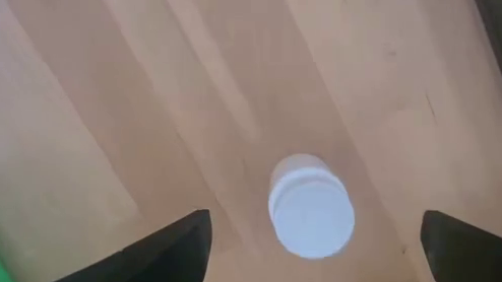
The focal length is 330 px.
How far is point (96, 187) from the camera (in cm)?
21.2
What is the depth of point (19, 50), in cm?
19.3
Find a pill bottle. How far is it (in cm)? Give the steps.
Pixel: (312, 206)
Opposite edges: (270, 220), (347, 192)
Apparent size = sqrt((347 - 270)**2 + (220 - 192)**2) = 82 px
Actual size ~ 3.6 cm
Distance = focal length * actual size / apparent size = 330 * 3.6 / 82 = 14.5 cm
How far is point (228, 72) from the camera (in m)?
0.20
